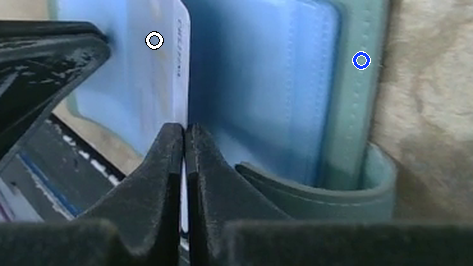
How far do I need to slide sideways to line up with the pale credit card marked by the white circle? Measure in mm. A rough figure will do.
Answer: Left by 10 mm
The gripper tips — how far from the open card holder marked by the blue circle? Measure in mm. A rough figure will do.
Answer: 58 mm
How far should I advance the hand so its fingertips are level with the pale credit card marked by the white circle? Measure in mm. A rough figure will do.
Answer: 32 mm
